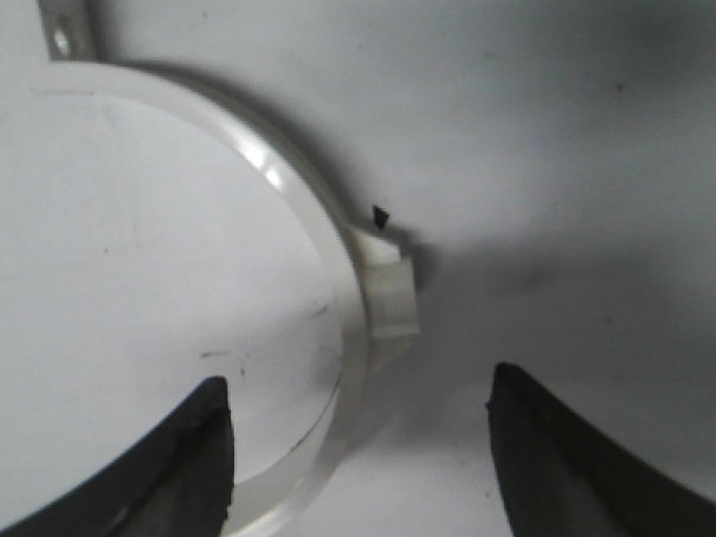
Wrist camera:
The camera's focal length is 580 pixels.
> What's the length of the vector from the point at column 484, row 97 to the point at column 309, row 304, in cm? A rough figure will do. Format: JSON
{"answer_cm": 7}
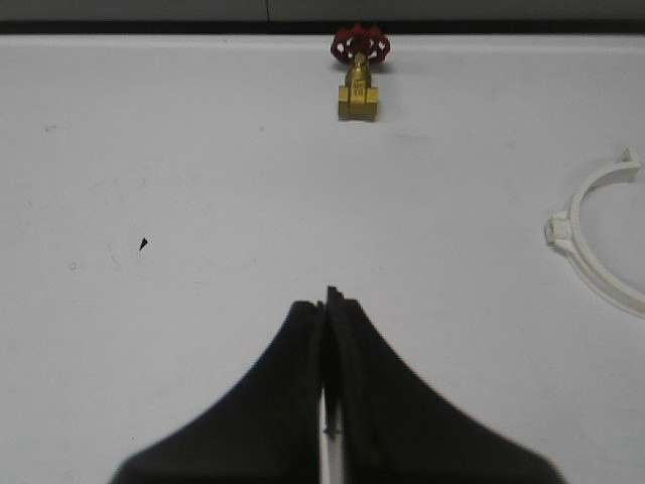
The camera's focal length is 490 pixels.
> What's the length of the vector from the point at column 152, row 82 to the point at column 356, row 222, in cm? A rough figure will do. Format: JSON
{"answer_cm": 24}
